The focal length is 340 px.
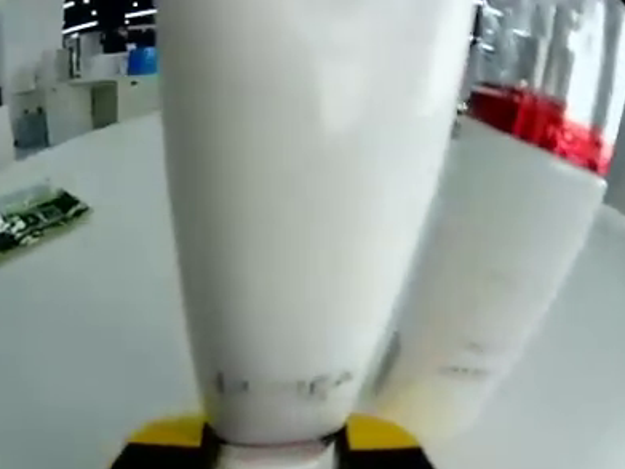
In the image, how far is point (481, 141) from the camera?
73 millimetres

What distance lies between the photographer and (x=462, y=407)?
0.318ft

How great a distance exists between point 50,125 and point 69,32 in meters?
2.059

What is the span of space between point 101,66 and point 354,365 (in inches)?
141.17

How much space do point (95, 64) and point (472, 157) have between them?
3630mm

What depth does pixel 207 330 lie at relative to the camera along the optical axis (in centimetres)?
5.5

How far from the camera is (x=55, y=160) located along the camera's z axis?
1.193 feet

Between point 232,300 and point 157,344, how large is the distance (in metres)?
0.119

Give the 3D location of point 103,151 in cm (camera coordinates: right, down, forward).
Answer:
(-29.4, -12.8, 40.3)

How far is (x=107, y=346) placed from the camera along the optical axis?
134 mm

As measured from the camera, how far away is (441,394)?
94 millimetres

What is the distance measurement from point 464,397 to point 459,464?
4.8 centimetres

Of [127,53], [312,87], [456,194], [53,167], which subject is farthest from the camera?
[127,53]

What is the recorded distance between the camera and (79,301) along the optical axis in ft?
0.507

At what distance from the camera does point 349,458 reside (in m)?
0.074

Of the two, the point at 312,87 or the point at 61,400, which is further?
the point at 61,400

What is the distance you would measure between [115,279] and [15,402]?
0.100 metres

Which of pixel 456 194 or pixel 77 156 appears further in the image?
pixel 77 156

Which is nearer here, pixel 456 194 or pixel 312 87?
pixel 312 87

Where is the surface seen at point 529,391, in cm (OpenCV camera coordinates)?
(12.9, 8.4, 14.8)

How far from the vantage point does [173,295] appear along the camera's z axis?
6.89 inches

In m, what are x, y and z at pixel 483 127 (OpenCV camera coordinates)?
(0.043, -0.027, 0.072)

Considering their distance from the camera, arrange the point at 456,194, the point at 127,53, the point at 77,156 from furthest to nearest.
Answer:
1. the point at 127,53
2. the point at 77,156
3. the point at 456,194
